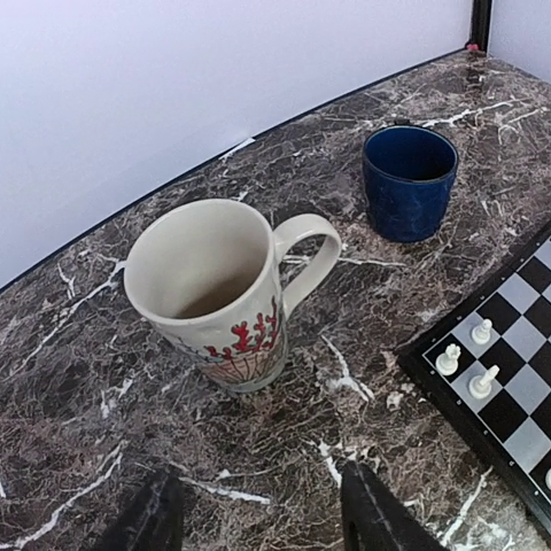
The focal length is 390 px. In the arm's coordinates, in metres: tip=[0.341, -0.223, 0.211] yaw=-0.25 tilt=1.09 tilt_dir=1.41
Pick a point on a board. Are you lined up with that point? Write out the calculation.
Board: pixel (542, 418)
Going straight down, the gripper lands at: (309, 519)
Gap right in the picture ≈ 0.184 m
Gap up in the picture ≈ 0.042 m
Picture right, in the arm's axes = (cos(yaw), sin(yaw)) = (cos(-0.25), sin(-0.25)) = (0.969, -0.247)
Picture up, in the arm's axes = (-sin(yaw), cos(yaw)) = (0.247, 0.969)
Move = gap right × picture right + gap up × picture up = 0.184 × (0.969, -0.247) + 0.042 × (0.247, 0.969) = (0.189, -0.005) m
Goal = tip + move = (0.341, -0.223) + (0.189, -0.005) = (0.530, -0.228) m
Length of the move = √(0.189² + (-0.005)²) = 0.189 m
Lined up (within 0.02 m)? 0.189 ≥ 0.02, so no
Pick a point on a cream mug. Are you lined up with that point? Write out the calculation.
Cream mug: pixel (200, 278)
Going straight down, the gripper lands at: (309, 519)
Gap right in the picture ≈ -0.065 m
Gap up in the picture ≈ 0.166 m
Picture right, in the arm's axes = (cos(yaw), sin(yaw)) = (cos(-0.25), sin(-0.25)) = (0.969, -0.247)
Picture up, in the arm's axes = (-sin(yaw), cos(yaw)) = (0.247, 0.969)
Move = gap right × picture right + gap up × picture up = -0.065 × (0.969, -0.247) + 0.166 × (0.247, 0.969) = (-0.022, 0.177) m
Goal = tip + move = (0.341, -0.223) + (-0.022, 0.177) = (0.319, -0.046) m
Length of the move = √((-0.022)² + 0.177²) = 0.178 m
Lined up (within 0.02 m)? 0.178 ≥ 0.02, so no
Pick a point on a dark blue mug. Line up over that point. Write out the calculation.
Dark blue mug: pixel (409, 161)
Going straight down, the gripper lands at: (309, 519)
Gap right in the picture ≈ 0.133 m
Gap up in the picture ≈ 0.304 m
Picture right, in the arm's axes = (cos(yaw), sin(yaw)) = (cos(-0.25), sin(-0.25)) = (0.969, -0.247)
Picture up, in the arm's axes = (-sin(yaw), cos(yaw)) = (0.247, 0.969)
Move = gap right × picture right + gap up × picture up = 0.133 × (0.969, -0.247) + 0.304 × (0.247, 0.969) = (0.204, 0.262) m
Goal = tip + move = (0.341, -0.223) + (0.204, 0.262) = (0.545, 0.039) m
Length of the move = √(0.204² + 0.262²) = 0.332 m
Already lined up (within 0.02 m)? 0.332 ≥ 0.02, so no
